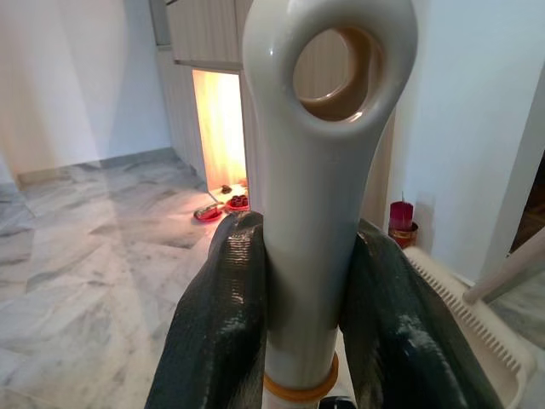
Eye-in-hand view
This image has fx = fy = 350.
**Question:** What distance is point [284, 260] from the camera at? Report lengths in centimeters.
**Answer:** It's roughly 7.5 cm from the lens.

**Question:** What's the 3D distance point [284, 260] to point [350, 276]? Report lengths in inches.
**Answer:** I get 0.6 in.

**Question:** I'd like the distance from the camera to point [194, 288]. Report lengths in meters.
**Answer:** Close to 0.073 m.

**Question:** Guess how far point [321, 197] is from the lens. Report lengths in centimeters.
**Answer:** About 6.5 cm.

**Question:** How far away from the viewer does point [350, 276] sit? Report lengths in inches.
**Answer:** Maybe 2.9 in.

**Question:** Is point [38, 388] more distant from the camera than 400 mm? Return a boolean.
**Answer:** true

